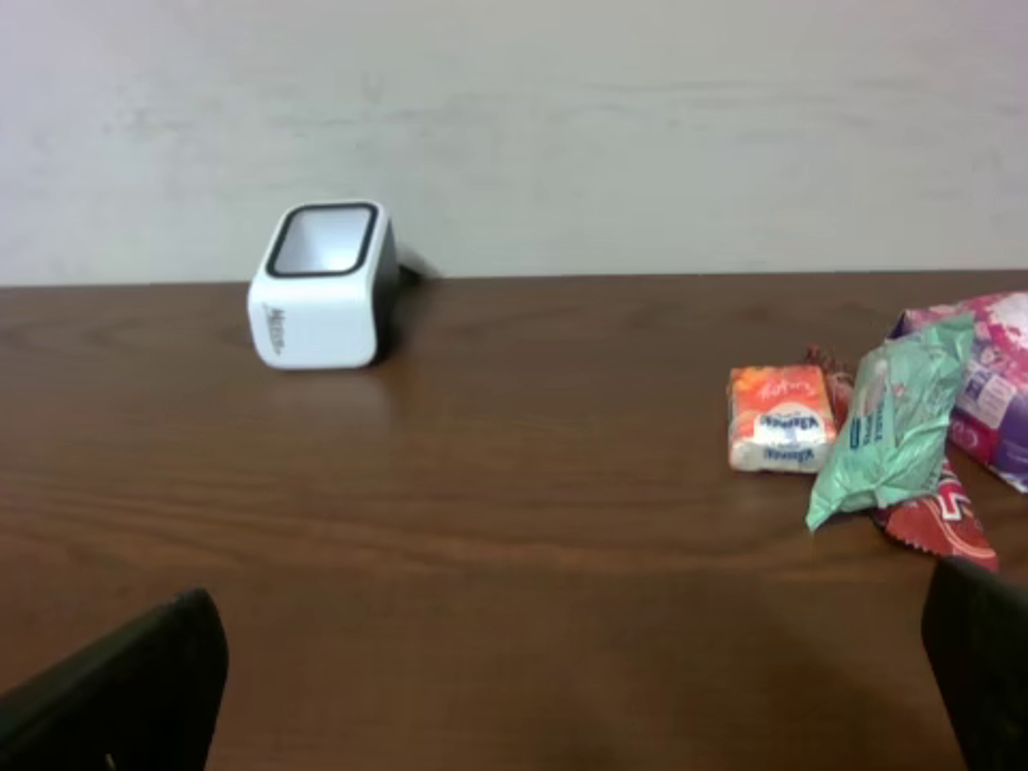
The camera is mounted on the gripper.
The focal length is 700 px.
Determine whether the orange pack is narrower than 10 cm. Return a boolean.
true
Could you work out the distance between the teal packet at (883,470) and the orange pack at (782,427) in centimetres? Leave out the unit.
6.2
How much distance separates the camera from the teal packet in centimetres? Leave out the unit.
31.2
